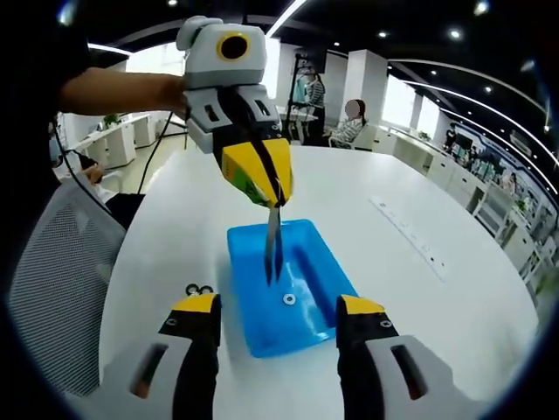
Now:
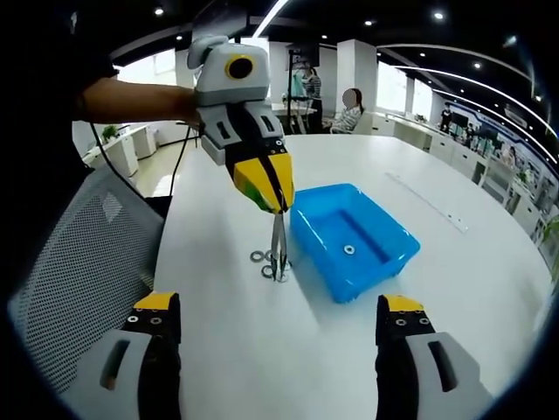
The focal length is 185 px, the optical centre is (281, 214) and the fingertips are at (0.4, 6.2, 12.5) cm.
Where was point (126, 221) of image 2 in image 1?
[89, 235]
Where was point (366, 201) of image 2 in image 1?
[320, 244]
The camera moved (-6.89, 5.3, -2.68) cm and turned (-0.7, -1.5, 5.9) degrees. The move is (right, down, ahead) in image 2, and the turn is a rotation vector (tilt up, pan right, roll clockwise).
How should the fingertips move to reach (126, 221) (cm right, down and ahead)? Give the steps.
In image 1: (89, 235)
Lens distortion: too large to triangulate
Estimated depth ≈ 21.5 cm
Right of the camera ≈ -24.3 cm
Down from the camera ≈ 1.2 cm
Offset = (right, down, depth) - fingertips = (-24.3, 1.2, 21.5) - (0.4, 6.2, 12.5) = (-24.7, -5.0, 9.0) cm
Between the fingers? no
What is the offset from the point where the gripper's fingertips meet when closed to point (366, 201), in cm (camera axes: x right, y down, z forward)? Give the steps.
In image 1: (320, 244)
Lens distortion: too large to triangulate
Estimated depth ≈ 26.6 cm
Right of the camera ≈ 13.3 cm
Down from the camera ≈ -1.9 cm
Offset = (right, down, depth) - fingertips = (13.3, -1.9, 26.6) - (0.4, 6.2, 12.5) = (12.9, -8.1, 14.1) cm
Between the fingers? no
